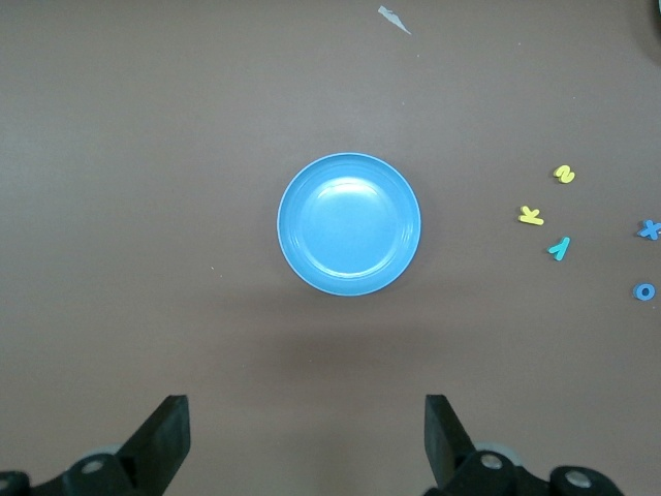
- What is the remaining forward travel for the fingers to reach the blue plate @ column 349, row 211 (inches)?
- 16.2 inches
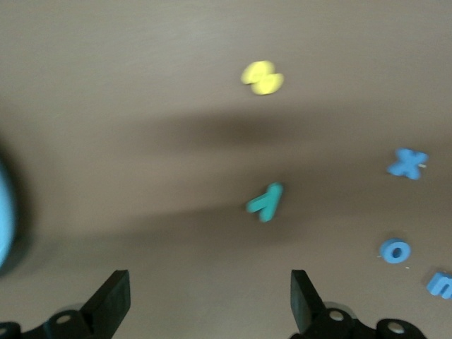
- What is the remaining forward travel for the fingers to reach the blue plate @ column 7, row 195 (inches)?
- 1.8 inches
